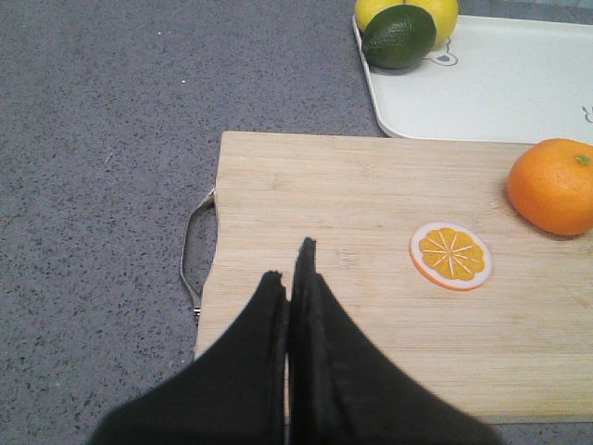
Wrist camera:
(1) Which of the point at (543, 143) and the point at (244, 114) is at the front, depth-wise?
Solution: The point at (543, 143).
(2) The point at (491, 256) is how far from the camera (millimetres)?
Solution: About 337 mm.
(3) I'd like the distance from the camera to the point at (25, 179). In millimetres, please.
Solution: It's 362 mm away.
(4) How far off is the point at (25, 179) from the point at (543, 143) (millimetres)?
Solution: Straight line: 407 mm.
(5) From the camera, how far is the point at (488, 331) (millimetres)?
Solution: Somewhere near 294 mm.
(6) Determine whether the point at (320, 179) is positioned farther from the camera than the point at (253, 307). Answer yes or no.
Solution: Yes.
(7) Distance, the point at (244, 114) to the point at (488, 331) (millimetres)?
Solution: Just about 287 mm.
